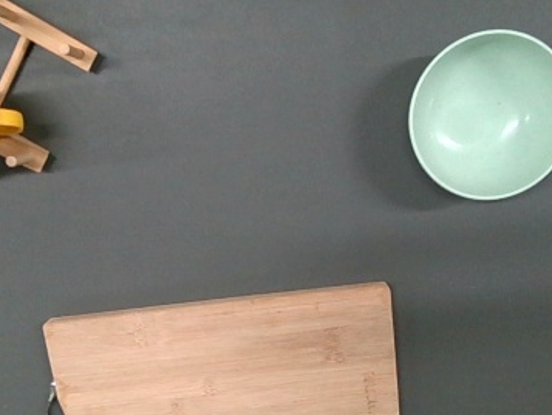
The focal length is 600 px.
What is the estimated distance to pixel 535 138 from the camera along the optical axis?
1.707 feet

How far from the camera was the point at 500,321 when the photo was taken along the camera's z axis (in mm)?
578

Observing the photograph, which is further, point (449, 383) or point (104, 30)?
point (449, 383)

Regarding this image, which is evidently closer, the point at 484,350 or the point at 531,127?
the point at 531,127

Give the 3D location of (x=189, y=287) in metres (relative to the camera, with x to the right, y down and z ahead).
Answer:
(-0.083, 0.076, 0.564)

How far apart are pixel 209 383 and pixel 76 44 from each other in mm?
330

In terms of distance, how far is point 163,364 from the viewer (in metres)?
0.562

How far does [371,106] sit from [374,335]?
21.1 cm

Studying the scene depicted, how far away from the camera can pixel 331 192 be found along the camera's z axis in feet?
1.817

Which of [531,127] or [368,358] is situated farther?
[368,358]

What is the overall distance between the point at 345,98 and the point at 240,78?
9.5 cm

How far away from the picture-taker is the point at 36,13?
1.710 ft

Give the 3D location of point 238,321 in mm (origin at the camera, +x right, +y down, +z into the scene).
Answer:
(-35, 107, 557)

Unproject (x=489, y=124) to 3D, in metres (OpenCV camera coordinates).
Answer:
(0.186, -0.072, 0.536)

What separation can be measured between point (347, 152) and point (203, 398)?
10.66 inches

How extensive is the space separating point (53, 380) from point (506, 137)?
1.560ft

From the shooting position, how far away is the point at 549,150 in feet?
1.670

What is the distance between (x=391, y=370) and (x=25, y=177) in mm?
388

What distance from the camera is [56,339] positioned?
556 millimetres

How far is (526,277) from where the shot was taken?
572 mm

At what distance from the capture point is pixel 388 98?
21.34 inches
